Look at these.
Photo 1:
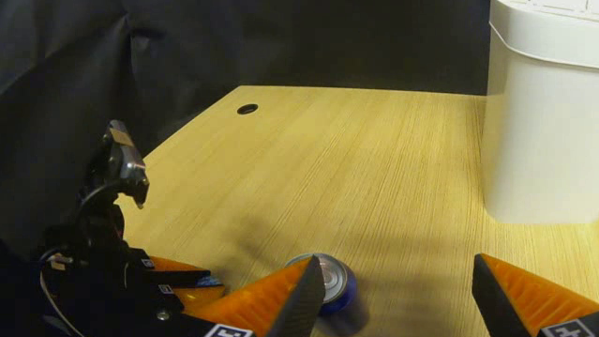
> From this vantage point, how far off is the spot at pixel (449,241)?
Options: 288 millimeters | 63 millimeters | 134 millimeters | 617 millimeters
288 millimeters
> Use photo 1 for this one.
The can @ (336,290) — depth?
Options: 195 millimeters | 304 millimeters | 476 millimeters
195 millimeters
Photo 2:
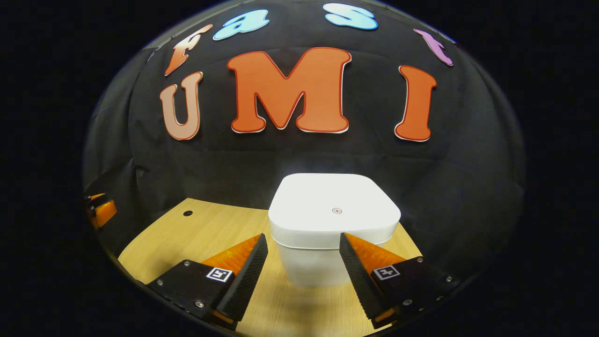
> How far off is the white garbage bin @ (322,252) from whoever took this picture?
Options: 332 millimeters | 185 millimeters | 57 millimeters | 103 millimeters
185 millimeters
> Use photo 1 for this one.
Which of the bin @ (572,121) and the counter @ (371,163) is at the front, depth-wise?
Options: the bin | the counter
the bin
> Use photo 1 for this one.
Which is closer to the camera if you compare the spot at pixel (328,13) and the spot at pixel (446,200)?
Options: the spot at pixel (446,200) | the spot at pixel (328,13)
the spot at pixel (446,200)
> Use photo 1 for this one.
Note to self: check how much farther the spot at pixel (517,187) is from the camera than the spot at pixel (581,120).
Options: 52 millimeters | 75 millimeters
75 millimeters
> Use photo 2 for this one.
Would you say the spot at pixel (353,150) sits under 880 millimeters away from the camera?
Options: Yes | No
Yes
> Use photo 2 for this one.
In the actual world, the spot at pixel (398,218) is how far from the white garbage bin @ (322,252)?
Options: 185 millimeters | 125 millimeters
125 millimeters
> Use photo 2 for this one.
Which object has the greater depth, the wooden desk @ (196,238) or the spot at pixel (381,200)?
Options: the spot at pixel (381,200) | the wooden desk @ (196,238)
the wooden desk @ (196,238)
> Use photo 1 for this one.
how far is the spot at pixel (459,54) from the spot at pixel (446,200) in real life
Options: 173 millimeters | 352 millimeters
352 millimeters
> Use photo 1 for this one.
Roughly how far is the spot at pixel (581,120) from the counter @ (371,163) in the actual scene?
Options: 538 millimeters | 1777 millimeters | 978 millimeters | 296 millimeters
296 millimeters
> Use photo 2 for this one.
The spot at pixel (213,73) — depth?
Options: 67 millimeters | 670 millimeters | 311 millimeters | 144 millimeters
311 millimeters
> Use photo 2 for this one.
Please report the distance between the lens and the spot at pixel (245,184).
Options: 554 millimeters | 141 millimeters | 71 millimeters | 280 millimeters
554 millimeters
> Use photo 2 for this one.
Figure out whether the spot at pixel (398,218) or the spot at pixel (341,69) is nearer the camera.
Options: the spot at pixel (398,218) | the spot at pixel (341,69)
the spot at pixel (398,218)
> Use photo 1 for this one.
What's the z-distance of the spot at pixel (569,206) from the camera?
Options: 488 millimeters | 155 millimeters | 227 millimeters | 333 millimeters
227 millimeters
